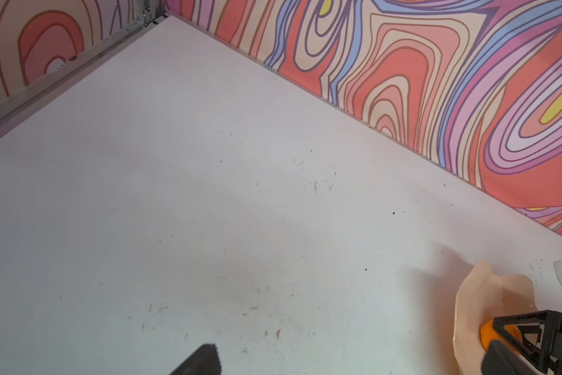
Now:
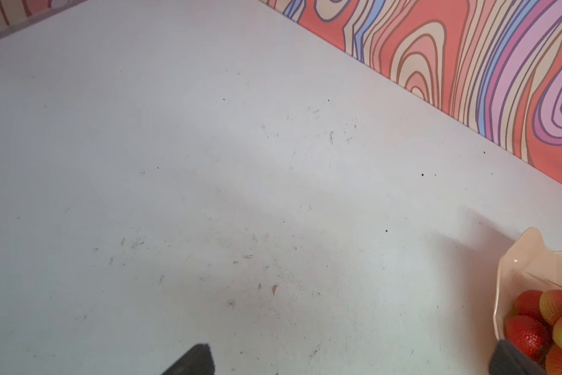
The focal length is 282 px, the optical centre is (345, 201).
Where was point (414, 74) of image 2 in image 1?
[383, 117]
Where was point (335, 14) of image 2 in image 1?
[312, 66]
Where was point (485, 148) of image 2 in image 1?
[445, 181]
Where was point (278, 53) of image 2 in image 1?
[264, 107]
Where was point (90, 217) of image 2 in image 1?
[120, 288]
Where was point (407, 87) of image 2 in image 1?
[377, 127]
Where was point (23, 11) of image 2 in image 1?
[22, 81]
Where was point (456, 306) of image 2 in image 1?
[424, 329]
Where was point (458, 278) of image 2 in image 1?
[425, 304]
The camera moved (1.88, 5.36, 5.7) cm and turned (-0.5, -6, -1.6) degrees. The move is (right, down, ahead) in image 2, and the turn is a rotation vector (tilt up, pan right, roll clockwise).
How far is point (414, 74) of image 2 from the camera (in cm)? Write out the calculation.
Match in image 1: (383, 117)
Lens distortion: small, but non-square pixels can throw off triangulation
Depth ≈ 53.9 cm
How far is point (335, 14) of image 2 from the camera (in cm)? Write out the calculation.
Match in image 1: (312, 66)
Lens distortion: small, but non-square pixels can throw off triangulation
Depth ≈ 49.5 cm
